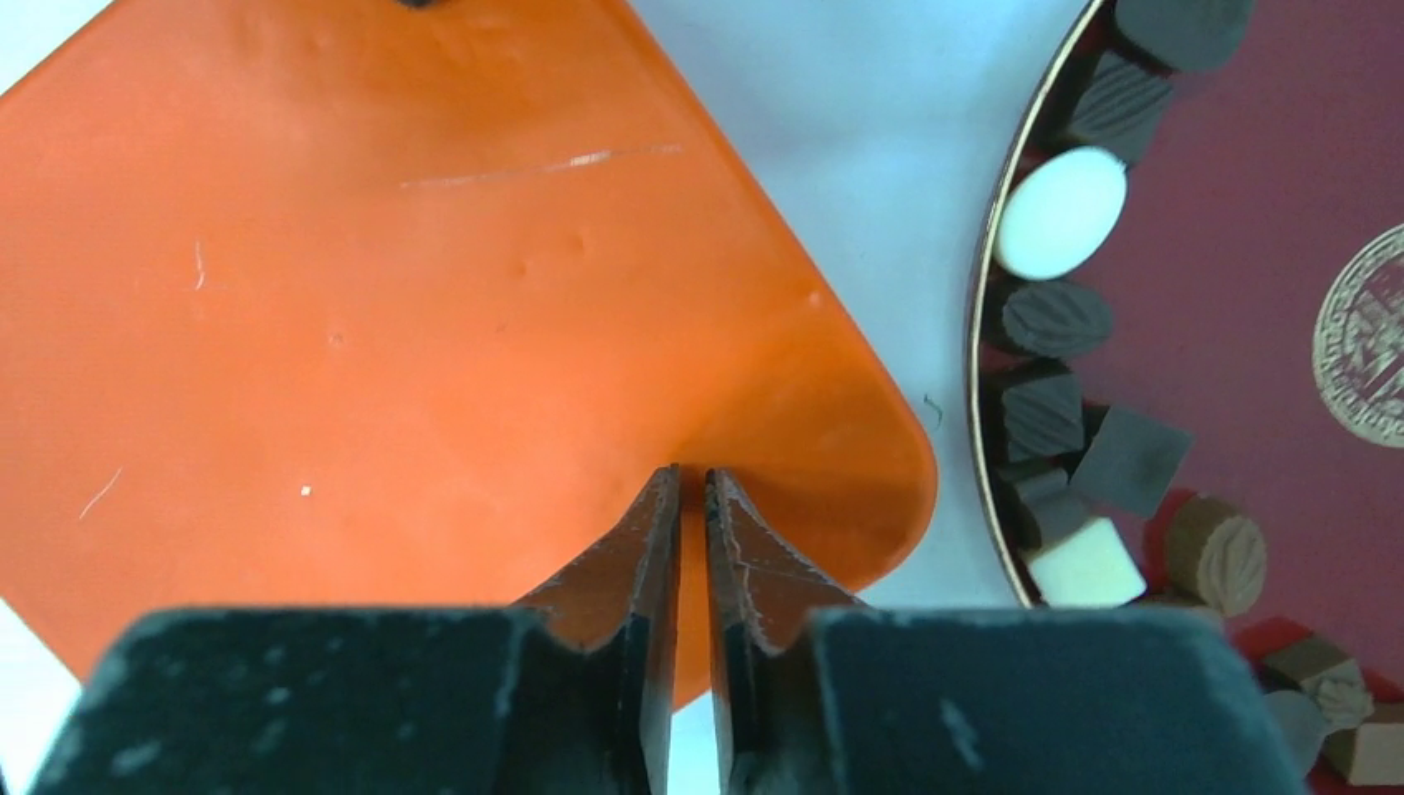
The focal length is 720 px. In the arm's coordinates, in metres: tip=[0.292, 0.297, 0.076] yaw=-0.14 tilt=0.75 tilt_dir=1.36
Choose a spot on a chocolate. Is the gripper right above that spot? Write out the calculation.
Chocolate: pixel (1216, 547)
Going straight down, the gripper lands at: (690, 477)
Error right in the picture ≈ 0.156 m
Error up in the picture ≈ -0.035 m
Picture right, in the arm's axes = (cos(yaw), sin(yaw)) = (cos(-0.14), sin(-0.14)) = (0.990, -0.140)
Picture up, in the arm's axes = (-sin(yaw), cos(yaw)) = (0.140, 0.990)
Move = error right × picture right + error up × picture up = 0.156 × (0.990, -0.140) + (-0.035) × (0.140, 0.990) = (0.150, -0.056) m
Target = tip + move = (0.292, 0.297) + (0.150, -0.056) = (0.442, 0.241) m
Distance to move = √(0.150² + (-0.056)²) = 0.160 m
Lined up (within 0.02 m)? 0.160 ≥ 0.02, so no
